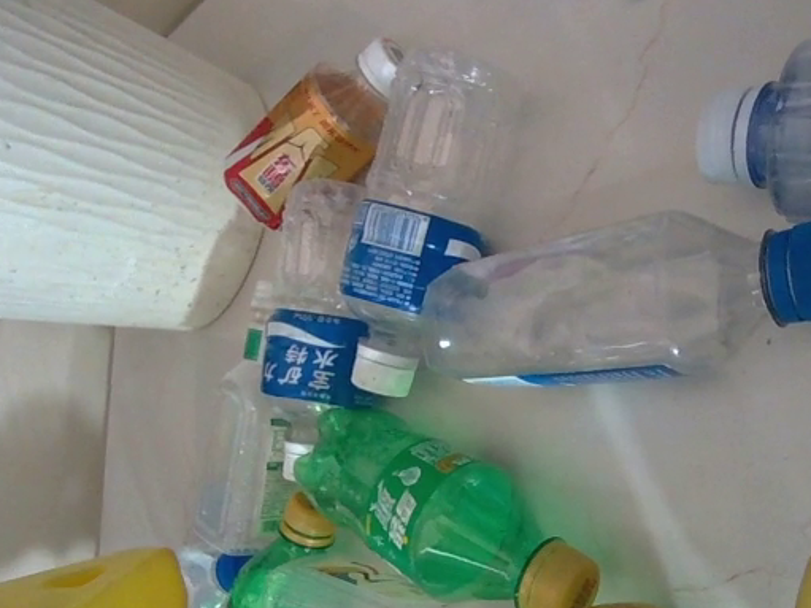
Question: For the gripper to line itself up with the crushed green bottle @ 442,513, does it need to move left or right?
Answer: left

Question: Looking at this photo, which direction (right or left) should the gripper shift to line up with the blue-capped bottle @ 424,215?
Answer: left

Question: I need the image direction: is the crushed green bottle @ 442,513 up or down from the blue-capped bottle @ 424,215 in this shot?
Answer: down

